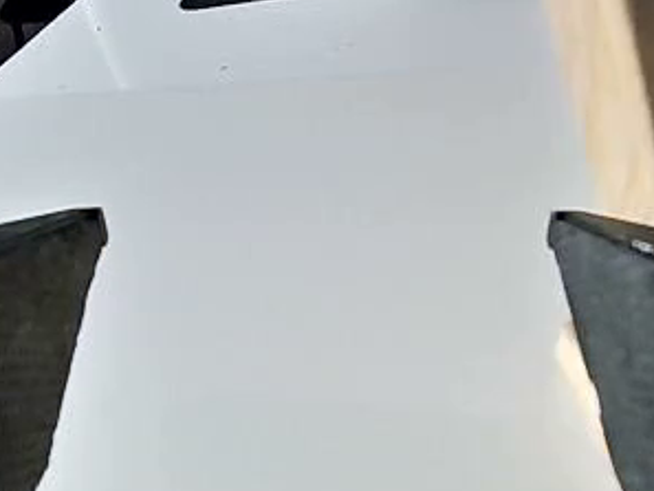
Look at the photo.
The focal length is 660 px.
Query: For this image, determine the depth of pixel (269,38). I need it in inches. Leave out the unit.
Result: 20.6
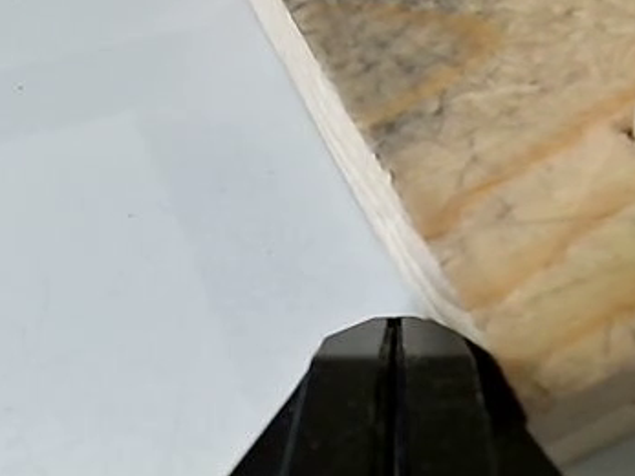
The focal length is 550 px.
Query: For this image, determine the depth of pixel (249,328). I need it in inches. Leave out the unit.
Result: 4.7
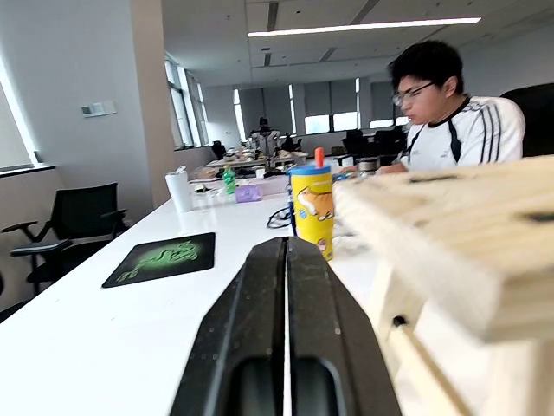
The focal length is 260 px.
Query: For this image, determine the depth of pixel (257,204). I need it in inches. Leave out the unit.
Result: 46.9
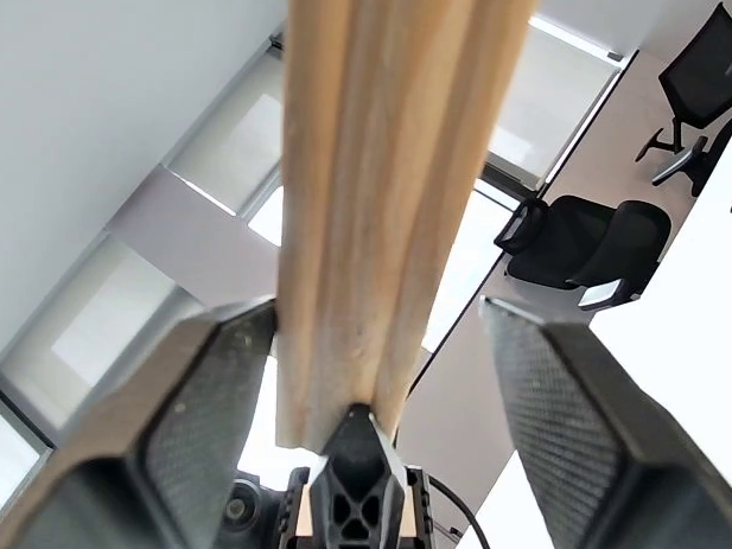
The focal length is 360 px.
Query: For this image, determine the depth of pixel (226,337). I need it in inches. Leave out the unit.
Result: 2.7
